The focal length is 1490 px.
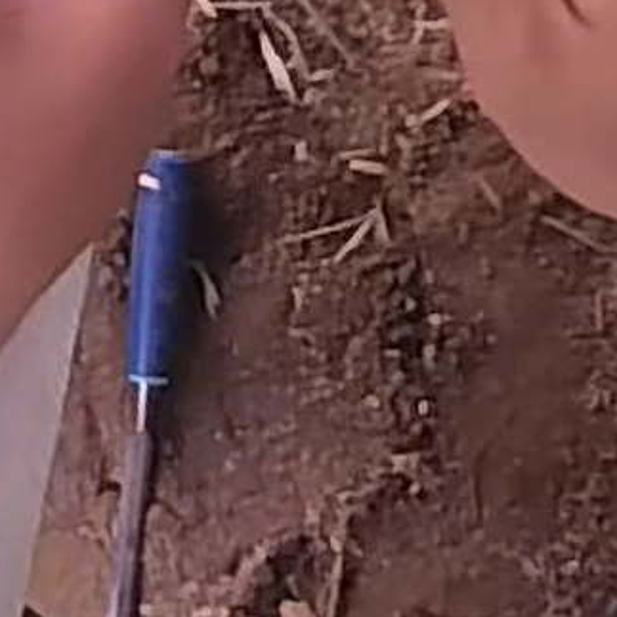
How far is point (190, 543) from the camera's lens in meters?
0.74

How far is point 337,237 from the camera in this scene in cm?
74.0

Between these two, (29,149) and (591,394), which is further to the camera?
(591,394)

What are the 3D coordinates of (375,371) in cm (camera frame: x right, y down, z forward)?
(3.3, 3.1, 74.3)

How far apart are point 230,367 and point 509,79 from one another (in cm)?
46.8

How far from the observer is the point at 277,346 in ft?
2.46

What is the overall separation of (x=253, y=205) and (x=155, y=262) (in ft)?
0.20

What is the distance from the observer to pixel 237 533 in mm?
743

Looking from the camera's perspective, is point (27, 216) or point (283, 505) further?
point (283, 505)

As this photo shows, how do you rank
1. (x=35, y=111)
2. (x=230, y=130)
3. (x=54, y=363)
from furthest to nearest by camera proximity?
(x=230, y=130) → (x=54, y=363) → (x=35, y=111)

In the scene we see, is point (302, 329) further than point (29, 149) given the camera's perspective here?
Yes

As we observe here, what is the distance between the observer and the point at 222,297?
2.434 feet

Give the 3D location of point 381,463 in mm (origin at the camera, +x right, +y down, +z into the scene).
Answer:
(36, 76, 748)

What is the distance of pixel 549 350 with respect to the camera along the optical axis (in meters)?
0.76

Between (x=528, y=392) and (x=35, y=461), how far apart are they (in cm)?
47.0

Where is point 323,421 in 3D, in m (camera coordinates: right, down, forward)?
(0.007, 0.056, 0.751)

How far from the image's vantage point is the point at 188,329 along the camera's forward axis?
729 millimetres

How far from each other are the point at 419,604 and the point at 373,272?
170mm

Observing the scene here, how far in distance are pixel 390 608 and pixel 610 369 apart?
163 millimetres

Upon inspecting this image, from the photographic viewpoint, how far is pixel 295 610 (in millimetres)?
747

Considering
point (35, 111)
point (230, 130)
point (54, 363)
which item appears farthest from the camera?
point (230, 130)

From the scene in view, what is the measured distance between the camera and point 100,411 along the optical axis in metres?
0.72

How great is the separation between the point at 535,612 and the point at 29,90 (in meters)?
0.59
